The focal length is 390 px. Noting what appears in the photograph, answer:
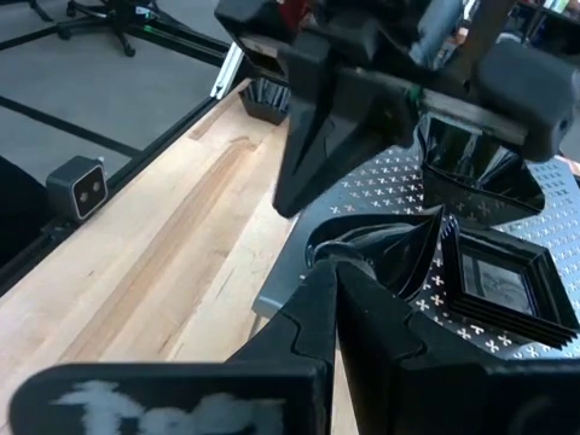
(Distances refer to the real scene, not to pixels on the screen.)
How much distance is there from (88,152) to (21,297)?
1675 millimetres

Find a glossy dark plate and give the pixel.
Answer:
(375, 255)

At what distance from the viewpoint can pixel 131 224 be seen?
408 mm

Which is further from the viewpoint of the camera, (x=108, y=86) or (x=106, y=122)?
(x=108, y=86)

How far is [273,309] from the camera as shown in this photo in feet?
0.63

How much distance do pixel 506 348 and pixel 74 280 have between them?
1.103ft

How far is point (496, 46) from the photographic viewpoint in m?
0.17

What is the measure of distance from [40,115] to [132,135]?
0.43m

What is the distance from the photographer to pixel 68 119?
195.5cm

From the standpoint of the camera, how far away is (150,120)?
2.10 metres

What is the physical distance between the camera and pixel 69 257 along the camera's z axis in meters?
0.36

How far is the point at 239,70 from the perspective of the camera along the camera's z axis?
2.242 ft

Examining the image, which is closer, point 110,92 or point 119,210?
point 119,210

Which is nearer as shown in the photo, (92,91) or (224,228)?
(224,228)

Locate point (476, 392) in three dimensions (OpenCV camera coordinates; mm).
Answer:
(19, 18, 40)

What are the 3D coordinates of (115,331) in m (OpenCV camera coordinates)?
(-0.141, 0.093, 0.323)

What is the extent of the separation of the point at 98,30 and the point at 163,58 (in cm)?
54.3

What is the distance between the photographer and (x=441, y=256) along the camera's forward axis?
239 millimetres
